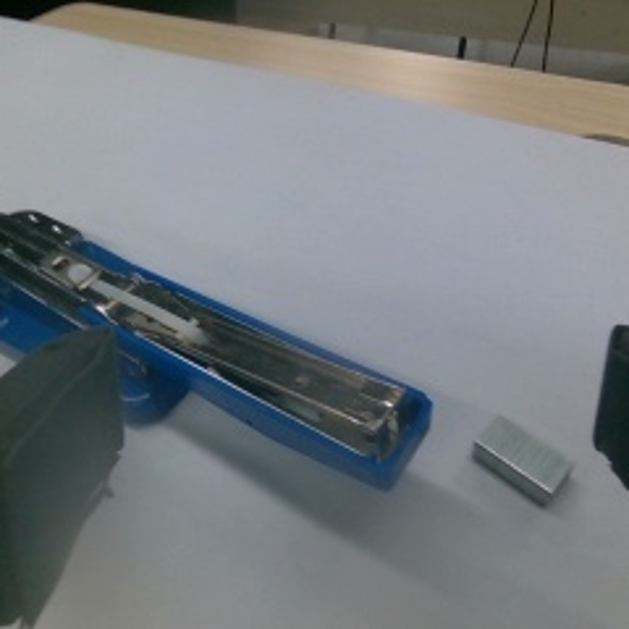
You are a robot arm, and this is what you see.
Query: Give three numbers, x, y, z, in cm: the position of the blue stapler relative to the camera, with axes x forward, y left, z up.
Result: (16.4, 3.5, -1.2)
